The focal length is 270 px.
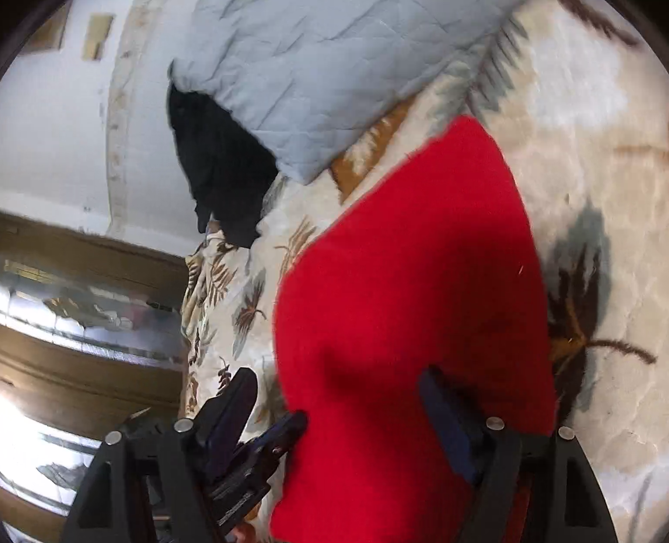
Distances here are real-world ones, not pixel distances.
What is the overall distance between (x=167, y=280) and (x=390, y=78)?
1387mm

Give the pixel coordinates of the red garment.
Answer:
(410,305)

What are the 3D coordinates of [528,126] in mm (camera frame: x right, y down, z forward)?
(123, -98, 120)

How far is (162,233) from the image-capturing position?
121.5 cm

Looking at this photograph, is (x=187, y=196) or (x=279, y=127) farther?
(x=187, y=196)

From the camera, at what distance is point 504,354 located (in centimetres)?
9.9

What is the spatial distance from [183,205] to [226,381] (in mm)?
943

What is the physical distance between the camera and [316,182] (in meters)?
0.304

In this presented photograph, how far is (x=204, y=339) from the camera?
23.38 inches

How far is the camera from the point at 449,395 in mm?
85

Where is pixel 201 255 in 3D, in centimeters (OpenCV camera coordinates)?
(-43.2, -6.1, 79.5)

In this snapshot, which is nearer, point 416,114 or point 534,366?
point 534,366

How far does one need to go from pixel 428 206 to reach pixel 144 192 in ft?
4.027

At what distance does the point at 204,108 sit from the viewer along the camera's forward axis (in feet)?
1.403

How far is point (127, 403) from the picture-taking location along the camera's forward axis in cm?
84.3

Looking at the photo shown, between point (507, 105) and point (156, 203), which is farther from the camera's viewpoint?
point (156, 203)

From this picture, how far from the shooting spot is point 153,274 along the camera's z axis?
1161 millimetres

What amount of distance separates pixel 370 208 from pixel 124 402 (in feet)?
4.408
